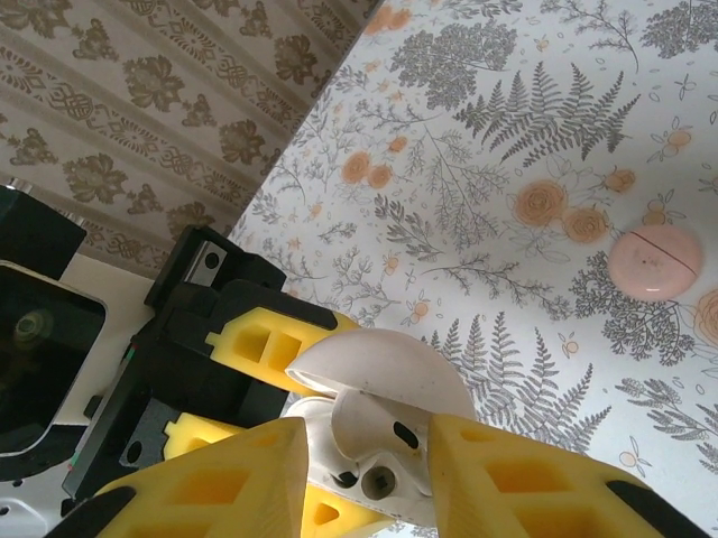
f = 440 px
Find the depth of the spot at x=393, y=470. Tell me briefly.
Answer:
That's 3.9 in.
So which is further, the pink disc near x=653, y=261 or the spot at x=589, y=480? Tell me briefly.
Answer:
The pink disc near x=653, y=261 is the farther one.
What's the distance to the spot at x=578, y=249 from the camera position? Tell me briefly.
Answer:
I'd say 12.5 in.
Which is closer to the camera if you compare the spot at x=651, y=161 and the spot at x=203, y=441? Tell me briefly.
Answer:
The spot at x=203, y=441 is nearer the lens.
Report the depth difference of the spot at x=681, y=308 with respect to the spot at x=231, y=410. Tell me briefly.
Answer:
That's about 4.3 in.
